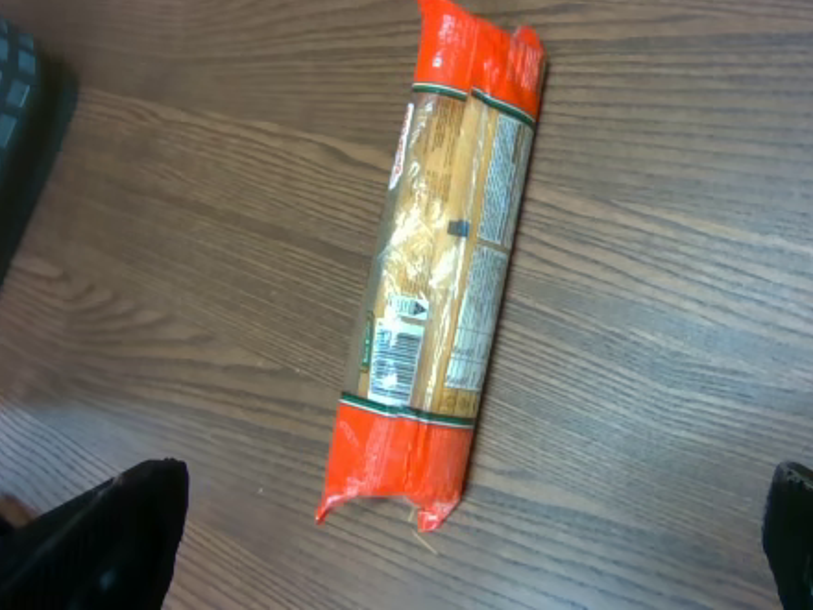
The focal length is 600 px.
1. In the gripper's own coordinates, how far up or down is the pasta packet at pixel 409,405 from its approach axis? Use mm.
124 millimetres down
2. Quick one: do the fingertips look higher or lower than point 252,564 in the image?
higher
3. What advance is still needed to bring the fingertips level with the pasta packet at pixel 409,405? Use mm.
188 millimetres
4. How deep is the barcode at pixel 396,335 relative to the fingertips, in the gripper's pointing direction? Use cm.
20.8 centimetres
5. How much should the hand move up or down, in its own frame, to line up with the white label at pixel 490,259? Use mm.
65 millimetres down
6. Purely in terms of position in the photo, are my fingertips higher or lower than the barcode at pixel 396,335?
lower
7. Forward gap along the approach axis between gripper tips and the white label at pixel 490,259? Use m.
0.247 metres
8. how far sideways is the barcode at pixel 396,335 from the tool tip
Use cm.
4.2 centimetres to the left
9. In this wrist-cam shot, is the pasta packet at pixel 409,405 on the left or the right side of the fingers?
left
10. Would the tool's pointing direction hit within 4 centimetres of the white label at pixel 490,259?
nope
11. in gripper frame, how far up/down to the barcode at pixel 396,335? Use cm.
9.3 centimetres down
